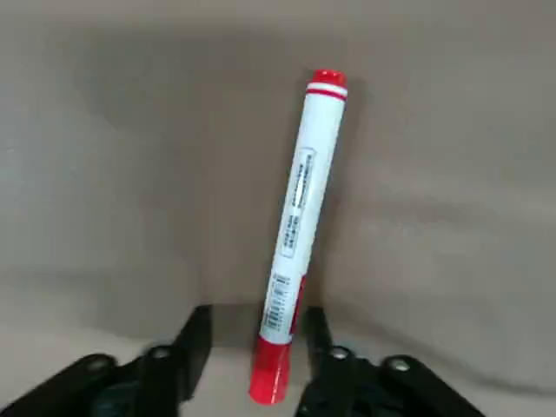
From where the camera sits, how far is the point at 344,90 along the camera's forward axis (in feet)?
0.390

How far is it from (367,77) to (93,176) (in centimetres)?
11.4

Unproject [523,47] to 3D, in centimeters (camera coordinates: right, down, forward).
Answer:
(9.3, -6.3, 12.8)

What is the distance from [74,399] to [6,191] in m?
0.092

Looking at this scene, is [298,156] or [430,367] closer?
[298,156]

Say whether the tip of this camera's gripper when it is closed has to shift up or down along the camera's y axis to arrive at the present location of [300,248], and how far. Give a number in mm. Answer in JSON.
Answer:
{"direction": "up", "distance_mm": 38}

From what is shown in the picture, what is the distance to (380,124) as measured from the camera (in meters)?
0.132

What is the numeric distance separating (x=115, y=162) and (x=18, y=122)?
39 mm

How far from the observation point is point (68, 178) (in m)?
0.134

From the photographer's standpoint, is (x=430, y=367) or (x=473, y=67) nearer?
(x=473, y=67)

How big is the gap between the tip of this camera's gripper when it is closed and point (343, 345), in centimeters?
3.8

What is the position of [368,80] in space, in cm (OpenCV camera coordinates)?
(3.4, -5.1, 12.9)

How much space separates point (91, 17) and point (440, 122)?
0.451 ft

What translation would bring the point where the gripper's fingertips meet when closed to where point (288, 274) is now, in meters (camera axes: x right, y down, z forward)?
(0.012, -0.027, -0.029)

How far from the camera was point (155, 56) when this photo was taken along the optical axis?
126 millimetres

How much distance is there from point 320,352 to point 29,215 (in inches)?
4.96

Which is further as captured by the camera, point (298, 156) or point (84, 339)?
point (84, 339)

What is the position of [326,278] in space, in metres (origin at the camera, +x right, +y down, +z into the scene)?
(0.020, 0.028, 0.143)

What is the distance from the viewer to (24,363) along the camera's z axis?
0.148m

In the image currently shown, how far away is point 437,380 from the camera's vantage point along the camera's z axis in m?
0.093

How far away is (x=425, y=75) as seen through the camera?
12.9 centimetres

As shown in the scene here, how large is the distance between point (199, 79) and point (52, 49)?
0.055 m

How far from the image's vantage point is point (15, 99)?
12.8 cm

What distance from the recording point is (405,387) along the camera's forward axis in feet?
0.295

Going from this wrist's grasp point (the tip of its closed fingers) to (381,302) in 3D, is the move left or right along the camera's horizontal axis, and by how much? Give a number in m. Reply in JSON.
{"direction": "right", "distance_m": 0.052}
